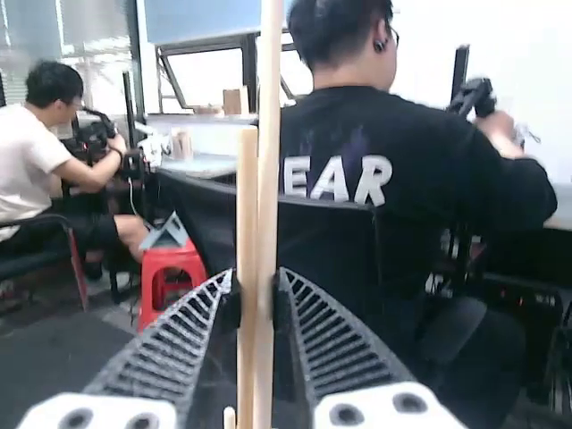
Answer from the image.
Prompt: In this picture, how far from the camera is the spot at pixel (17, 87)?
A. 2ft B. 8ft C. 4ft D. 14ft
Response: B.

Prompt: What's the distance to the spot at pixel (54, 28) from the camera position?
A. 8ft B. 4ft
Response: A.

Prompt: What distance separates the spot at pixel (54, 28) from the spot at pixel (231, 60)?
A. 2ft B. 4ft
Response: B.

Prompt: Please tell me the depth of the spot at pixel (145, 290) as seen from the camera.
A. 12ft B. 48ft C. 23ft D. 6ft
Response: D.

Prompt: depth of the spot at pixel (113, 73)
A. 9ft B. 15ft C. 5ft D. 26ft
Response: A.

Prompt: Tell me the distance from the camera to the spot at pixel (231, 60).
A. 5ft B. 11ft C. 8ft D. 17ft
Response: C.

Prompt: is the spot at pixel (177, 20) more distant from the lens than the spot at pixel (189, 192)
A. Yes B. No
Response: A.

